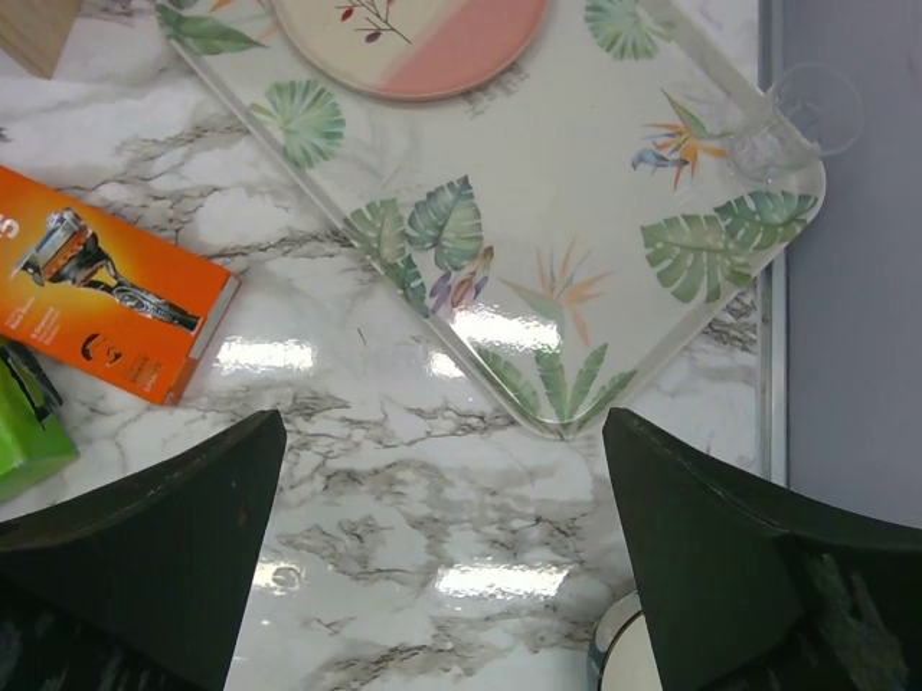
Query: The orange pack at pixel (101, 295) is to the right of the end effector, true? Answer yes or no.
Result: No.
Query: from the fingertips, is the floral tray at pixel (555, 212) under 10 cm away
Answer yes or no.
Result: No.
Query: remaining TCP advance to the orange pack at pixel (101, 295)?
Result: That'd be 18.4 cm.
